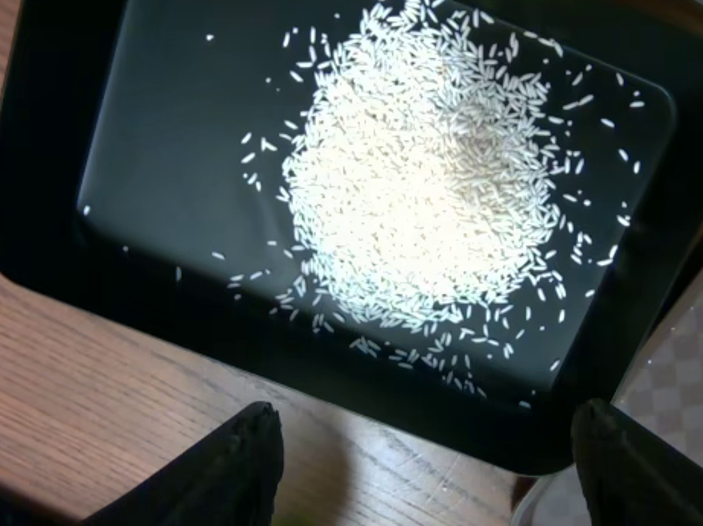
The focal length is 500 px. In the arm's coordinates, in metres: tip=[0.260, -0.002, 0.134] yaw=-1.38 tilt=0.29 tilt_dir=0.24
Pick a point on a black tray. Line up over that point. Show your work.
Black tray: pixel (99, 259)
Where the gripper would land: (425, 275)
Offset right in the picture ≈ -0.158 m
Offset up in the picture ≈ 0.005 m
Picture right, in the arm's axes = (cos(yaw), sin(yaw)) = (cos(-1.38), sin(-1.38)) = (0.190, -0.982)
Picture up, in the arm's axes = (-sin(yaw), cos(yaw)) = (0.982, 0.190)
Move = offset right * picture right + offset up * picture up = -0.158 * (0.190, -0.982) + 0.005 * (0.982, 0.190) = (-0.025, 0.156) m
New position = tip + move = (0.260, -0.002) + (-0.025, 0.156) = (0.235, 0.154) m
Length of the move = sqrt((-0.025)^2 + 0.156^2) = 0.158 m
Lined up already (within 0.02 m)? 0.158 >= 0.02, so no
